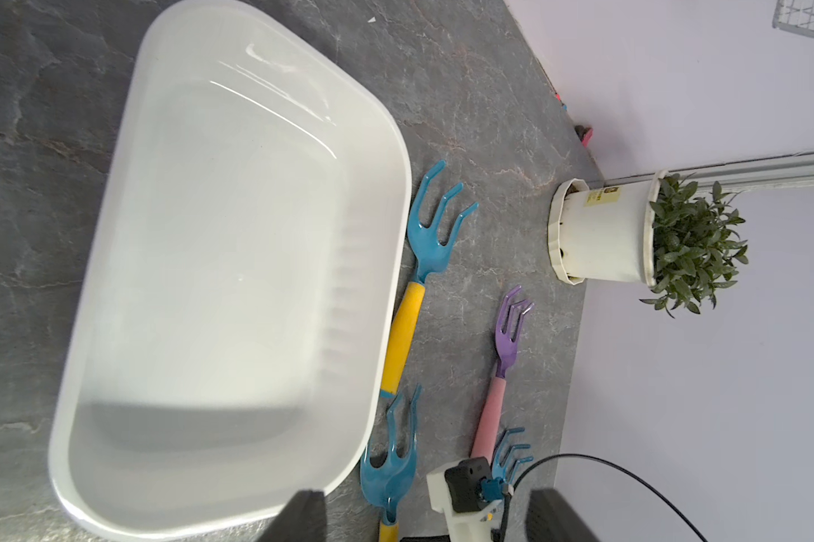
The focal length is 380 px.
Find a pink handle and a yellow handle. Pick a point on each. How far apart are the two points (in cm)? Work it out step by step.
Pink handle: at (495, 395), depth ≈ 47.0 cm
Yellow handle: at (402, 330), depth ≈ 34.1 cm
Offset across the image ≈ 14.0 cm
Depth offset = 47.0 − 34.1 = 12.9 cm
Total distance = √(offset across the image² + depth offset²) = √(14.0² + 12.9²) = 19.0 cm
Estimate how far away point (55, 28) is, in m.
0.182
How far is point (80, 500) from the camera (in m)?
0.149
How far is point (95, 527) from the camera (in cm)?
15.2
